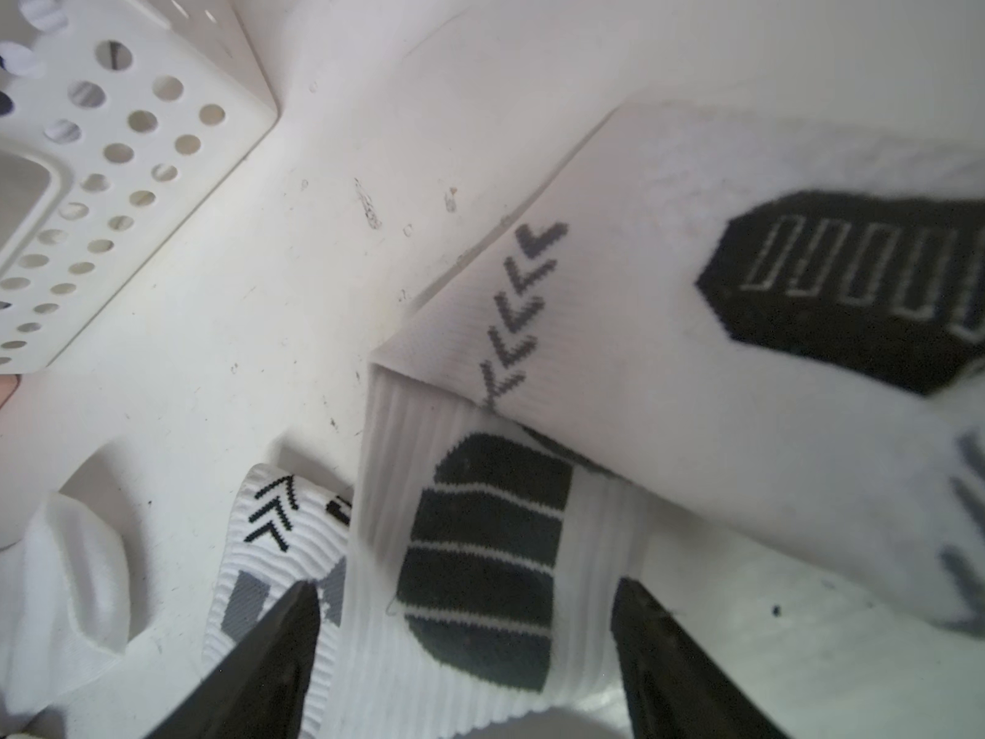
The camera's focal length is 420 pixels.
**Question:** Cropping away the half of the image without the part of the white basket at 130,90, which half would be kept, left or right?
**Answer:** left

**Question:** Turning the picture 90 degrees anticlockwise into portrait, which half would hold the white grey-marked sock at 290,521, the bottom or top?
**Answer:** bottom

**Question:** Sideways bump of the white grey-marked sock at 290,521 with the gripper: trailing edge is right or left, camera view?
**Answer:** right

